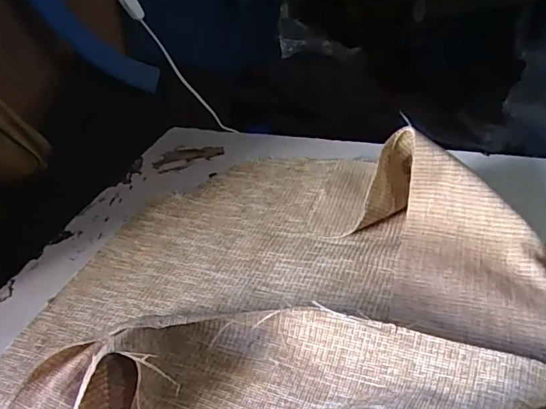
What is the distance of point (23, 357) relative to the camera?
0.466m

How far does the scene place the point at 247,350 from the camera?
441 mm

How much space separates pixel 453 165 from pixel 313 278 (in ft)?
0.626

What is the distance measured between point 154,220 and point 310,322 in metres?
0.290

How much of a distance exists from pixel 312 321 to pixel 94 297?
253mm

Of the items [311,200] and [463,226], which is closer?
[463,226]

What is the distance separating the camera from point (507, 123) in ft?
6.439

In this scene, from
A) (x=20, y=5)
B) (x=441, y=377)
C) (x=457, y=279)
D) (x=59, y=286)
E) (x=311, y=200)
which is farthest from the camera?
(x=20, y=5)

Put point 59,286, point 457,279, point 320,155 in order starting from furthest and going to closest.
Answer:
point 320,155 → point 59,286 → point 457,279

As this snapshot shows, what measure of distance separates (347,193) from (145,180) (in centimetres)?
30.3

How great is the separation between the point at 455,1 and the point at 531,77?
47.5 cm

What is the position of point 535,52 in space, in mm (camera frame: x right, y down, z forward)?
(937, -542, 1756)

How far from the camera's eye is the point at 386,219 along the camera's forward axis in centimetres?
57.8

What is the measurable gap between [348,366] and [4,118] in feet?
1.685

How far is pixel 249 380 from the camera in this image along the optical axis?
1.373 ft

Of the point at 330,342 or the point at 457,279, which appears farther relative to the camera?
the point at 457,279

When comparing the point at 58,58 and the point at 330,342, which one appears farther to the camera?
the point at 58,58

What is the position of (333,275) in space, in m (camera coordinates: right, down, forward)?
(0.064, 0.076, 0.510)

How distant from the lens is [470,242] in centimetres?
51.5

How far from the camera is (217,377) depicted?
424 mm

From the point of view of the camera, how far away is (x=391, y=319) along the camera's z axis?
0.453 metres

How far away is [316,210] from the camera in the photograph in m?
0.606

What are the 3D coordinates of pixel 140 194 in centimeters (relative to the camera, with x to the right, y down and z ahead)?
(-18.8, -1.3, 68.8)
